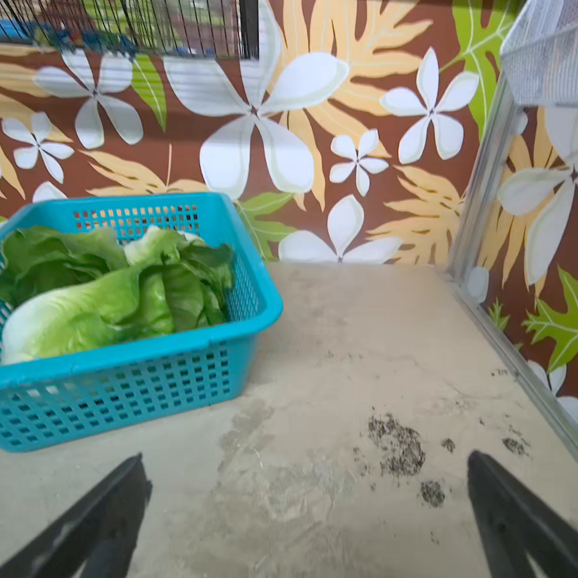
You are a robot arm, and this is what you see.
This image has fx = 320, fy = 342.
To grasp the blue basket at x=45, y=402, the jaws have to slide left.
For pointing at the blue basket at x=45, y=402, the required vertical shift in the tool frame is down.
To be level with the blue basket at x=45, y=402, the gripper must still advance 10.9 centimeters.
